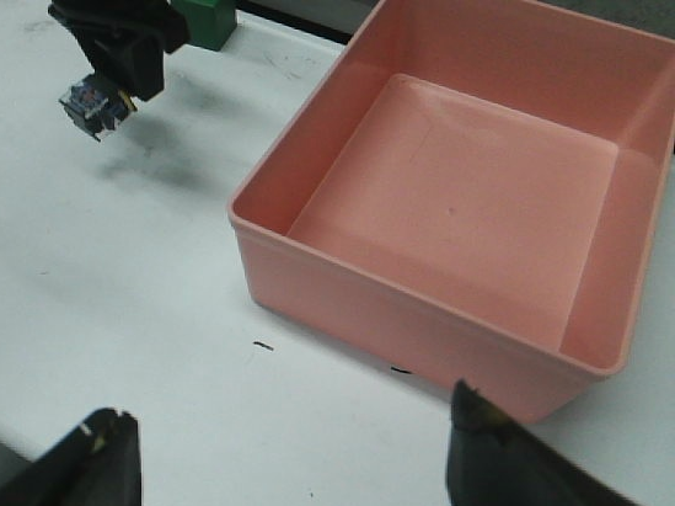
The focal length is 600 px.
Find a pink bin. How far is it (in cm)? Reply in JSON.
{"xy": [449, 212], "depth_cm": 49.7}
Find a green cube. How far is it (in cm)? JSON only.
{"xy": [212, 24], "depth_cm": 59.3}
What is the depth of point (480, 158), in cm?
53.2
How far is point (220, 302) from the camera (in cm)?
45.2
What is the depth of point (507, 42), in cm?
52.2
